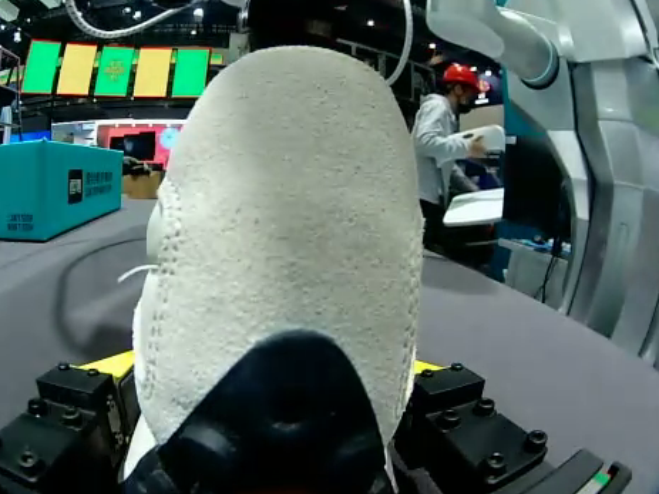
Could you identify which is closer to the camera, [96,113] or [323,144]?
[323,144]

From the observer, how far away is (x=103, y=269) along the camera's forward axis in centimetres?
23.3

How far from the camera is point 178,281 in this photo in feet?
0.158

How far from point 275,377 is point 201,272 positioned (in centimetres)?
2.2

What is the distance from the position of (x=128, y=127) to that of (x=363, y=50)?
412.4 cm

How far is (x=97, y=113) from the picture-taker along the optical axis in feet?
12.180

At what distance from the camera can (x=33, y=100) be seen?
2.898m

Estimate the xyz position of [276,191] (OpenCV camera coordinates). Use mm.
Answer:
(-9, -10, 52)

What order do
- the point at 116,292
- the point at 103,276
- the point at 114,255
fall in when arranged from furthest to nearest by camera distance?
the point at 114,255 → the point at 103,276 → the point at 116,292

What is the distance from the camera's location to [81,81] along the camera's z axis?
331.4cm

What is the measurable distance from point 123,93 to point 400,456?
5.654 m

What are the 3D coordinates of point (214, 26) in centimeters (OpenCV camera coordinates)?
(-178.6, -385.3, 390.6)

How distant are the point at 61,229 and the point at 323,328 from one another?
0.469 meters

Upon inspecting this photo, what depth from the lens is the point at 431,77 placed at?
8.700 ft

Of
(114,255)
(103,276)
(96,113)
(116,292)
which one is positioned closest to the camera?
(116,292)

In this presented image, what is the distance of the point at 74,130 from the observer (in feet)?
11.805

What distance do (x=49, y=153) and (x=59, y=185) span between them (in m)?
0.058

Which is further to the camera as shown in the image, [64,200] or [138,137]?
[138,137]

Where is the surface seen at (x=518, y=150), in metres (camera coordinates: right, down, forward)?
(0.817, -0.391, 1.041)

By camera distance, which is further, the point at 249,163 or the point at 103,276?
the point at 103,276

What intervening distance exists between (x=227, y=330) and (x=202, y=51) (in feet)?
18.210

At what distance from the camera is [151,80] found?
12.593ft

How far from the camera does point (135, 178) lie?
2.651 metres
